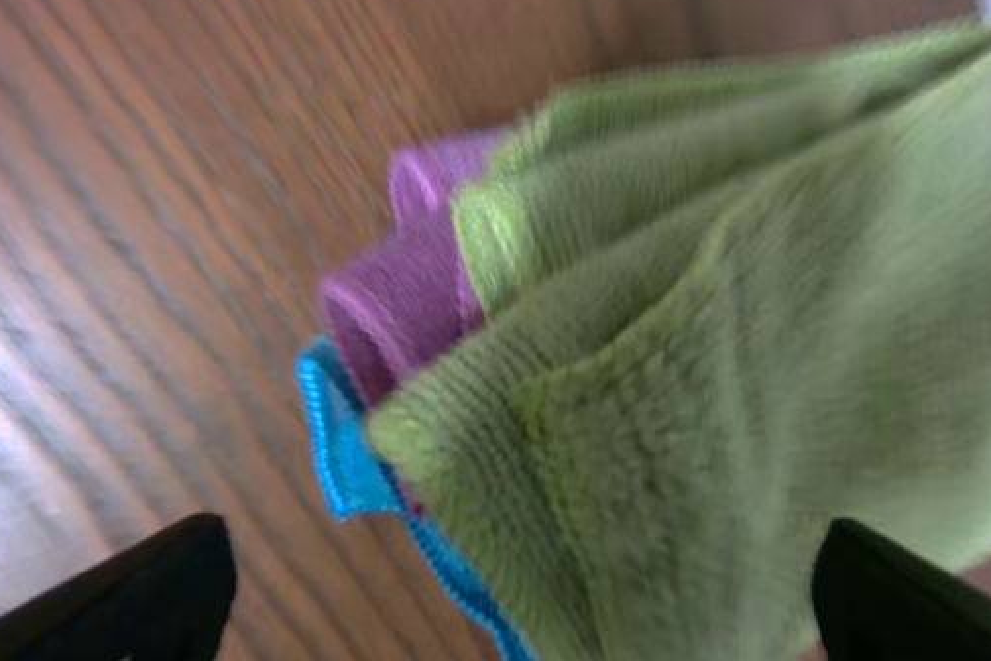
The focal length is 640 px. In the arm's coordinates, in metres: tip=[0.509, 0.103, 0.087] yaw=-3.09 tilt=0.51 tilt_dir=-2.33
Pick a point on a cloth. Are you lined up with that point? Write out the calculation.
Cloth: pixel (358, 480)
Going straight down, the gripper lands at: (388, 407)
Error right in the picture ≈ -0.010 m
Error up in the picture ≈ -0.018 m
Picture right, in the arm's axes = (cos(yaw), sin(yaw)) = (cos(-3.09), sin(-3.09)) = (-0.999, -0.052)
Picture up, in the arm's axes = (-sin(yaw), cos(yaw)) = (0.052, -0.999)
Move = error right · picture right + error up · picture up = -0.010 · (-0.999, -0.052) + (-0.018) · (0.052, -0.999) = (0.009, 0.019) m
Goal = tip + move = (0.509, 0.103) + (0.009, 0.019) = (0.518, 0.122) m
Distance to move = √(0.009² + 0.019²) = 0.021 m
Lined up (within 0.02 m)? 0.021 ≥ 0.02, so no
